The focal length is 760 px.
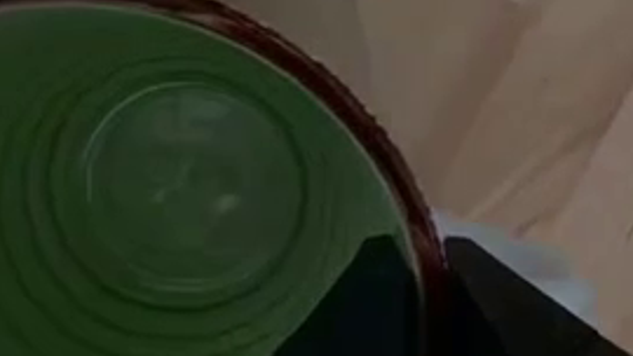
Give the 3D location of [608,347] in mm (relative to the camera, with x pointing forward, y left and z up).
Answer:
(71, -28, -16)

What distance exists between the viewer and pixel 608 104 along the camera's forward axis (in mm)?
265

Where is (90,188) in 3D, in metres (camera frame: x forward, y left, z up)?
(0.148, 0.043, -0.002)

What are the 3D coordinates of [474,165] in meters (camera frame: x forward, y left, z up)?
(0.259, -0.055, 0.005)

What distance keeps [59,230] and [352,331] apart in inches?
3.44

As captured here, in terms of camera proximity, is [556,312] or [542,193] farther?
[542,193]

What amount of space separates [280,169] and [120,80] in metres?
0.036

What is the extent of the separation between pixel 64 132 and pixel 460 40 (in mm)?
148

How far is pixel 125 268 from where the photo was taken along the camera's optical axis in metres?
0.151

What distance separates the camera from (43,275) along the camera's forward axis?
0.466ft

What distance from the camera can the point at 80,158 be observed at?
0.479 ft

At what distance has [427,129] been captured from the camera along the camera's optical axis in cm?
25.3

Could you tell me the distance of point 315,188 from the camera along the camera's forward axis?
0.153 metres

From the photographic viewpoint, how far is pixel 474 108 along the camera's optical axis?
255 mm

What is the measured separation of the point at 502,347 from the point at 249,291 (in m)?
0.088

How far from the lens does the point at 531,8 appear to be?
0.252m

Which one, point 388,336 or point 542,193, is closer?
point 388,336

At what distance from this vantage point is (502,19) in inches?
9.88

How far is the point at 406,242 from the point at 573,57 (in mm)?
185
